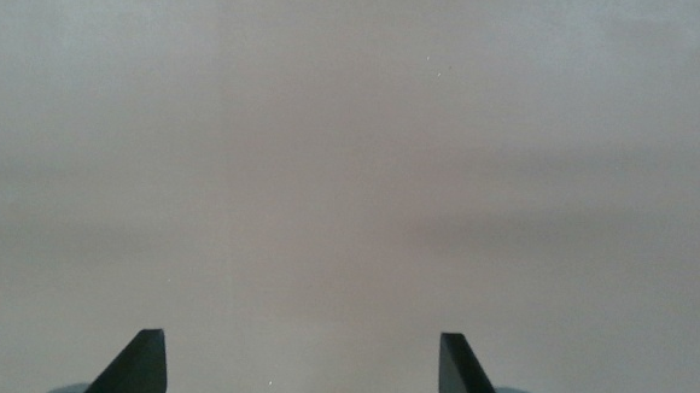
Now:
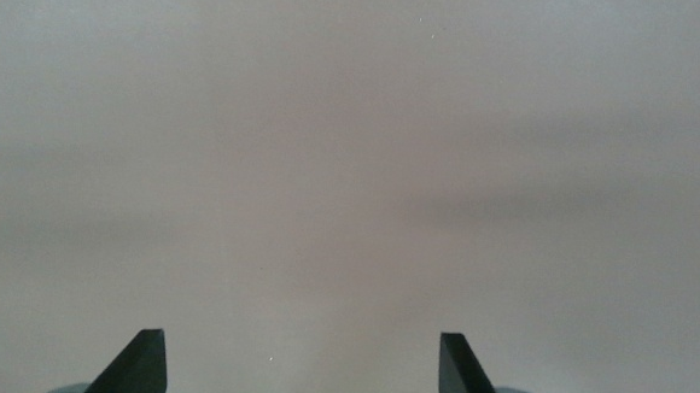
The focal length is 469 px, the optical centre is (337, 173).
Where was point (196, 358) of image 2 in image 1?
[196, 380]
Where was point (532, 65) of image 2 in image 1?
[533, 105]
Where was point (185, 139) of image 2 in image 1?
[197, 163]
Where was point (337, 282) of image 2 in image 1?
[338, 308]
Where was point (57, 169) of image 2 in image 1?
[72, 188]
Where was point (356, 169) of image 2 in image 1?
[361, 198]
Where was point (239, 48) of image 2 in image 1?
[254, 79]
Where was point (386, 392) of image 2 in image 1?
out of view
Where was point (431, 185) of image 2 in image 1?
[433, 216]
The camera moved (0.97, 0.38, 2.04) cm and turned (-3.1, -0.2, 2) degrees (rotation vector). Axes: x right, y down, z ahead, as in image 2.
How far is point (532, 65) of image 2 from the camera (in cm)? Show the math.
Match in image 1: (533, 105)
Lens distortion: small
Corrected for the turn = (533, 105) rotated by (3.1, 0.2, -2) degrees = (534, 72)
Shift in y = 72 - 65 = 7 px, too small to triangulate
Estimated depth ≈ 53.9 cm
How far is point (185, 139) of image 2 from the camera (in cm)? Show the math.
Match in image 1: (197, 163)
Lens distortion: small
Corrected for the turn = (197, 163) rotated by (3.1, 0.2, -2) degrees = (198, 142)
Shift in x = 198 - 185 = 13 px
Pixels from centre = 198 - 337 = -139 px
Depth = (focal length × move right - pixels from centre × move ahead) / shift = (469 × 0.97 - (-139) × 2.04) / 13 = (454.93 - (-283.56)) / 13 = 738.49 / 13 = 56.8 cm
